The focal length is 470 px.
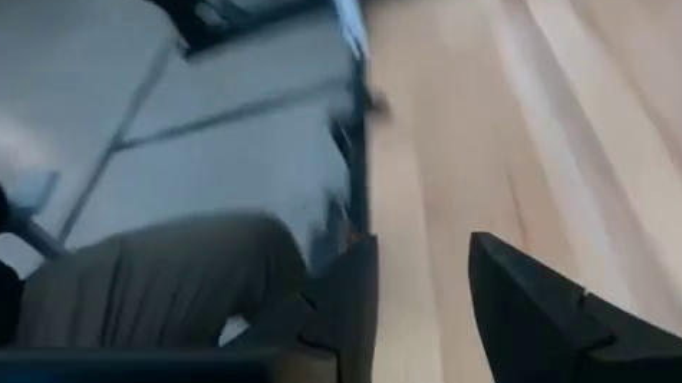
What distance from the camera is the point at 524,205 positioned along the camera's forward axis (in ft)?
1.010

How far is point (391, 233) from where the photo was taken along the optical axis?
1.114ft

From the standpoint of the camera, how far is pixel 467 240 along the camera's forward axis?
0.308 m

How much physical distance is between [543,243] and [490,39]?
23.9 centimetres

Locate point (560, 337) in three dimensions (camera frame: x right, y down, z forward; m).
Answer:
(0.030, 0.020, 0.061)

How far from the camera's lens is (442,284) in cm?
29.4

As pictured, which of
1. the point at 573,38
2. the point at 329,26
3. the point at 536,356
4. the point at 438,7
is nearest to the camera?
the point at 536,356

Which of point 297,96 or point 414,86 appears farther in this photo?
point 297,96

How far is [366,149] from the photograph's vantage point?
1.340ft

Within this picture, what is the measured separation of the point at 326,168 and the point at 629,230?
0.811 feet

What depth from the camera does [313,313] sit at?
68mm

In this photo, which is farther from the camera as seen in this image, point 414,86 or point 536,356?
point 414,86

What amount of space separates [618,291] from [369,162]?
21.3 centimetres

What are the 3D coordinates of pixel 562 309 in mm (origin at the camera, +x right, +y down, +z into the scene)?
(32, 17, 66)

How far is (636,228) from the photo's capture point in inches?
10.46

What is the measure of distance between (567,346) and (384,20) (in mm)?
526

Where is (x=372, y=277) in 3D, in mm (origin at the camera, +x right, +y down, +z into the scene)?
(6, 16, 88)

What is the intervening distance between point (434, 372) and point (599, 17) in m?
0.344

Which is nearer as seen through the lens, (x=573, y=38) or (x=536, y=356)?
(x=536, y=356)

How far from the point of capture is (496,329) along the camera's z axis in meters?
0.086

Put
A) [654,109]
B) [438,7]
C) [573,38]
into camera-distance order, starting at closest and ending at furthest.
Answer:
1. [654,109]
2. [573,38]
3. [438,7]

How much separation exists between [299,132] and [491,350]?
16.12 inches

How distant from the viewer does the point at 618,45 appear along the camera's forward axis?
36.6 cm
